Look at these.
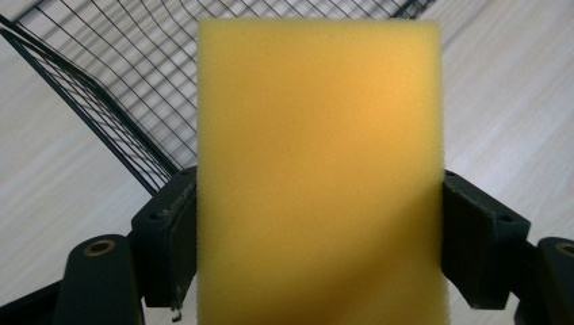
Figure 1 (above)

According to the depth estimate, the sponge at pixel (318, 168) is 8 cm from the camera.
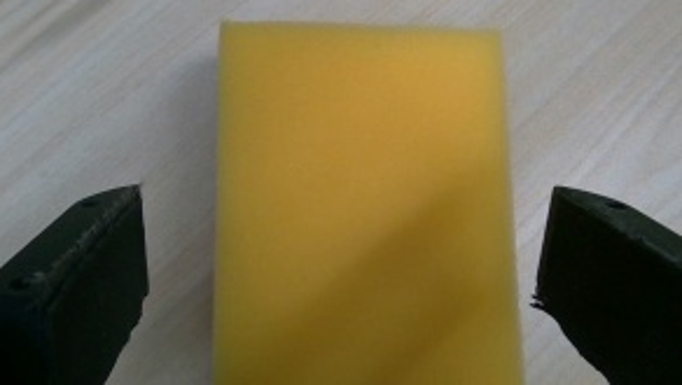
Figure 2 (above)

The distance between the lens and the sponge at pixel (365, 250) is 11 cm.
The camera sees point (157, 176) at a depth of 14 cm.
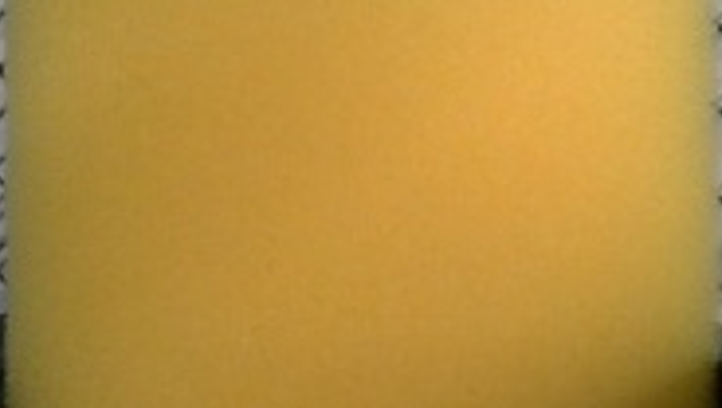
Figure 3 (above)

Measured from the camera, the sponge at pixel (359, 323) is 8 cm away.
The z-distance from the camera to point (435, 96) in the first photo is 8 cm.
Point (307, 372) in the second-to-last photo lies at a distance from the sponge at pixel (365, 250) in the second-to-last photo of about 3 cm.
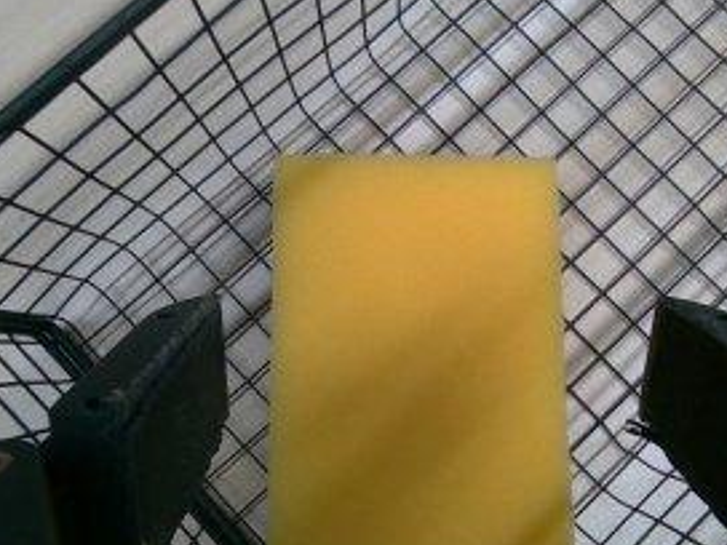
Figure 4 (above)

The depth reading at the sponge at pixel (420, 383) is 13 cm.
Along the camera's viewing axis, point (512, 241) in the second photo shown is 12 cm out.
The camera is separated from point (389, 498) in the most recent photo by 13 cm.
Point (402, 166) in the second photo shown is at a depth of 12 cm.
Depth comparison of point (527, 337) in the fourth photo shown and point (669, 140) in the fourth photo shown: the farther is point (669, 140) in the fourth photo shown.
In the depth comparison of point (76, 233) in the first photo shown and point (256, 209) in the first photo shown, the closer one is point (256, 209) in the first photo shown.
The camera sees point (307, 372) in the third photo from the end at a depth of 11 cm.
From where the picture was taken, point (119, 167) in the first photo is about 22 cm away.
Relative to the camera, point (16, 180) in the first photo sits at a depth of 22 cm.
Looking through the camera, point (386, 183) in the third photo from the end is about 11 cm away.
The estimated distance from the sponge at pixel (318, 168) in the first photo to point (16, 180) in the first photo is 26 cm.
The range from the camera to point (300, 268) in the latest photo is 13 cm.
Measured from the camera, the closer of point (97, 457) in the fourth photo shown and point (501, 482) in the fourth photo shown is point (97, 457) in the fourth photo shown.
